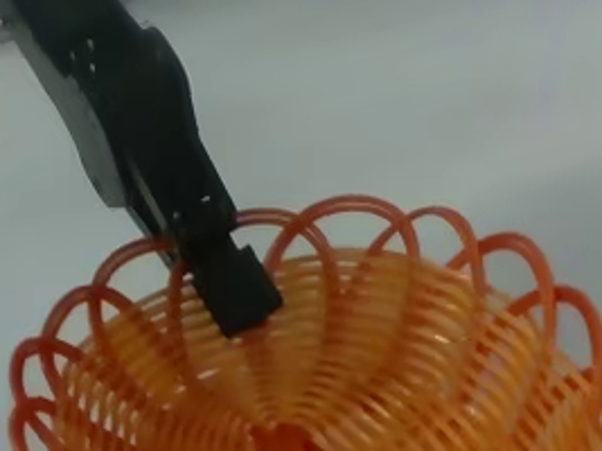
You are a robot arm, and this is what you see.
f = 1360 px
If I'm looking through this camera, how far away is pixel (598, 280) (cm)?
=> The depth is 42.1 cm.
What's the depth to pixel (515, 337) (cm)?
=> Pixel (515, 337) sits about 33.7 cm away.
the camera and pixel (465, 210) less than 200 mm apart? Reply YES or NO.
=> NO
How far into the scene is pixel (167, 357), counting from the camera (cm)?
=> It's 36.2 cm away.
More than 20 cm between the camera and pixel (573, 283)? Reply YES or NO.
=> YES
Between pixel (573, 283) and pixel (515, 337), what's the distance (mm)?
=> Roughly 92 mm.
